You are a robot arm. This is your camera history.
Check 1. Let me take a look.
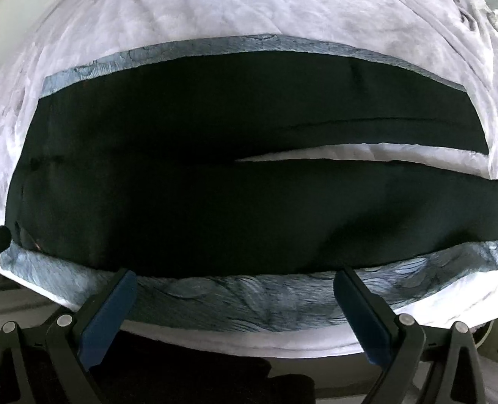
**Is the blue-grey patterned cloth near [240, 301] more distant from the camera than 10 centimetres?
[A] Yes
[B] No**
[A]

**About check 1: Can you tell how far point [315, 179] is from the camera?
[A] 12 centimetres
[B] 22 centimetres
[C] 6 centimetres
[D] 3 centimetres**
[B]

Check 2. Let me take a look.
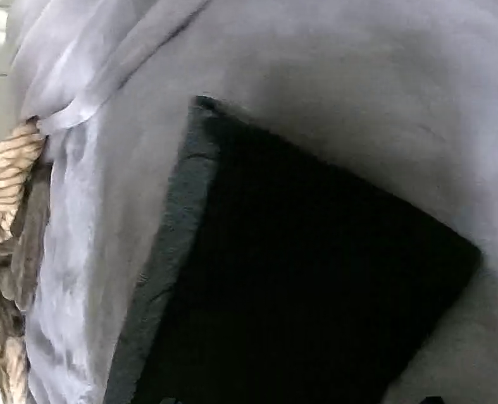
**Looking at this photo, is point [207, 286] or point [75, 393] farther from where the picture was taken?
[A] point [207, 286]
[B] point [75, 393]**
[B]

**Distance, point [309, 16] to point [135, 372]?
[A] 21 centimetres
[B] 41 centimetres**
[A]

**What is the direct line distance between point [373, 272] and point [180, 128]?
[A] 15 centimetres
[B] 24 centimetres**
[A]

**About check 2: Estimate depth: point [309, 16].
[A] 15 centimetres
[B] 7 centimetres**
[A]

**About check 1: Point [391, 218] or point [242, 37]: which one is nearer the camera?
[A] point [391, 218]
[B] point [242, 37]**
[A]

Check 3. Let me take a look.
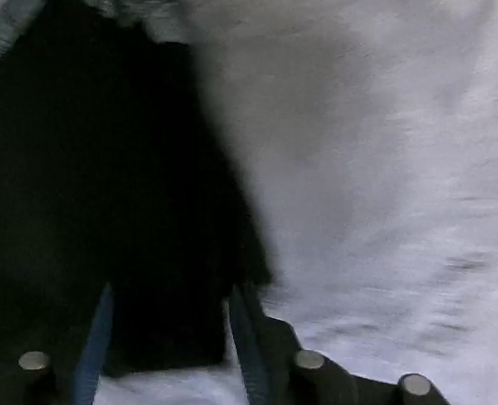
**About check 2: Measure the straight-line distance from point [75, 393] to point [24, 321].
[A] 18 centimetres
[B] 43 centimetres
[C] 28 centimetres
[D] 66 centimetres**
[B]

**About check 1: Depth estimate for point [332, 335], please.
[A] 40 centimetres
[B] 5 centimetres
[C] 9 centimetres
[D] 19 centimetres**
[D]

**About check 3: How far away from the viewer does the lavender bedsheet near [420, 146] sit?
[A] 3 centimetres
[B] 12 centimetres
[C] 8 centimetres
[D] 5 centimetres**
[B]

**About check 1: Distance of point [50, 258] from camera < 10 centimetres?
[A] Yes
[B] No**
[B]

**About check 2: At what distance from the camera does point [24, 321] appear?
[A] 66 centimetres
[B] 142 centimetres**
[A]

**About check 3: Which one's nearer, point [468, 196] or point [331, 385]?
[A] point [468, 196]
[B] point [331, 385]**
[B]

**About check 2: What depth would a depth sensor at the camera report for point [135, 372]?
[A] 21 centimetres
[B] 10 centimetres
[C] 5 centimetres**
[A]

